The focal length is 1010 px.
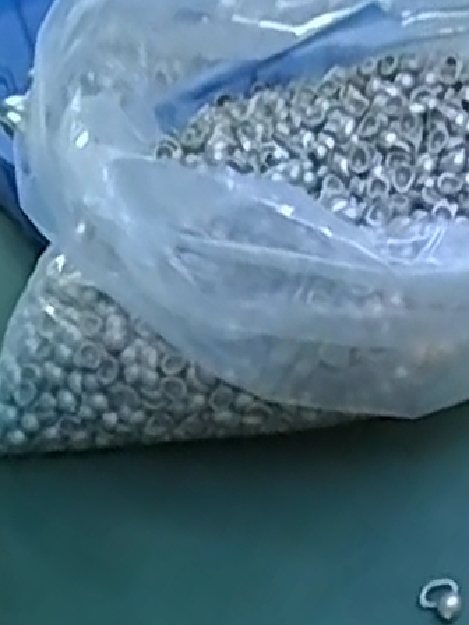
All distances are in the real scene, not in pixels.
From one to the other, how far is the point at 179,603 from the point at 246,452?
75 millimetres

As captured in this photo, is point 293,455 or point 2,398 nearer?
point 293,455

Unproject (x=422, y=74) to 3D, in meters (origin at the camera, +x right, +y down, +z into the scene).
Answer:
(0.092, -0.115, 0.503)

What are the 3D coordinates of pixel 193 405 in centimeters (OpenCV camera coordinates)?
(-1.8, 4.1, 44.9)

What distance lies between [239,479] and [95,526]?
69 millimetres

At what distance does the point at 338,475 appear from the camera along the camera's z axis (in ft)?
1.391

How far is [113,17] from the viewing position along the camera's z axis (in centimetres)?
44.1

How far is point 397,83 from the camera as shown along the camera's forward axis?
49.9 cm

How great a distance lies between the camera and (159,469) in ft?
1.521

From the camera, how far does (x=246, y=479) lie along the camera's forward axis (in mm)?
439

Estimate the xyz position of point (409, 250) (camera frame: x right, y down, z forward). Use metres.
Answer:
(0.071, -0.025, 0.407)

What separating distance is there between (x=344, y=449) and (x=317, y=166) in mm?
134

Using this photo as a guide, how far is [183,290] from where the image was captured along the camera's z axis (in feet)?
1.307

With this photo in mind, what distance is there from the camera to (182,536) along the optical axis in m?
0.434

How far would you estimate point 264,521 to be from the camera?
1.389 ft

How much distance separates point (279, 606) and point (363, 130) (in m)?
0.225

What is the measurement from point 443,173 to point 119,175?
146 mm

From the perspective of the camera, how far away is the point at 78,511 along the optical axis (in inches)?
18.13

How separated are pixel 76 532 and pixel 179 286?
0.131 metres
